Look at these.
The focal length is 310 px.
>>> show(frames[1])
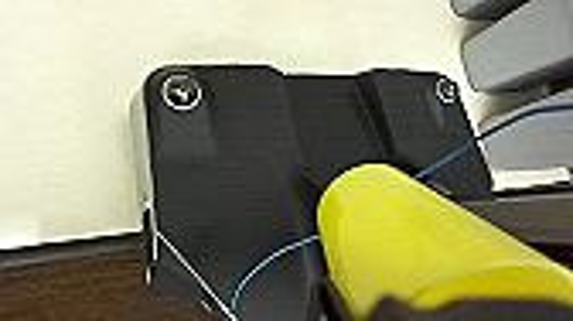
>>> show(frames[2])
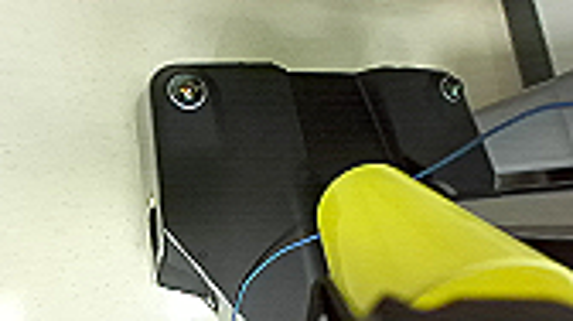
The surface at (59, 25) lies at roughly 693 mm from the camera.
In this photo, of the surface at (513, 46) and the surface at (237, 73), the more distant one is the surface at (513, 46).
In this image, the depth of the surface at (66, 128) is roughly 659 mm.
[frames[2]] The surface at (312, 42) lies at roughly 922 mm from the camera.
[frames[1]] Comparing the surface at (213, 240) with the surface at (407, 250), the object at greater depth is the surface at (213, 240).
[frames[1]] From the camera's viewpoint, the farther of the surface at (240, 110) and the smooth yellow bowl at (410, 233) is the surface at (240, 110).
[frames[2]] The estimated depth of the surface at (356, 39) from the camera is 981 mm.
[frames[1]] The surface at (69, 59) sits 699 mm from the camera.
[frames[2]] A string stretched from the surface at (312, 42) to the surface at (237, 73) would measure 502 mm.
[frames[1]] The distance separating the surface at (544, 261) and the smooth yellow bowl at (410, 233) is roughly 56 mm.
